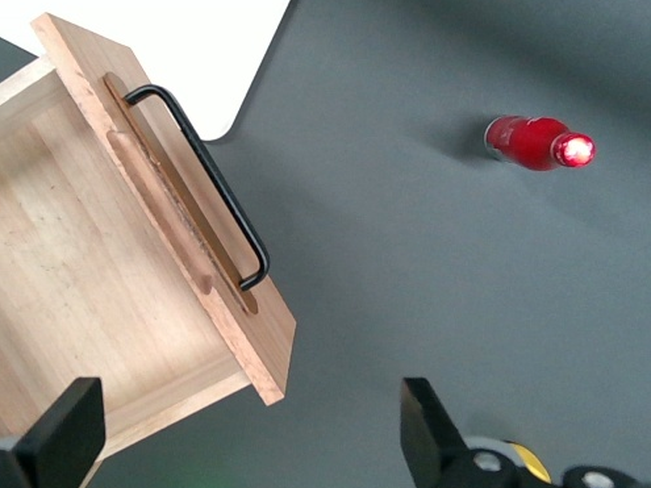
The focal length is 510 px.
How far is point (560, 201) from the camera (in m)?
0.610
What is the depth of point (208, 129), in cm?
63.7
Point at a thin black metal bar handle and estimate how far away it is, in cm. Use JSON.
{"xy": [150, 88], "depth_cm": 35.8}
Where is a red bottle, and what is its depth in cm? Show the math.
Location: (539, 144)
Edges: (539, 170), (541, 117)
Apparent span = √((541 − 539)² + (170 − 117)²) = 53 px
Actual span ≈ 5.0 cm
Depth = focal length × actual span ÷ apparent span = 510 × 5.0 ÷ 53 = 48.1 cm
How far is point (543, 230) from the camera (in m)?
0.618
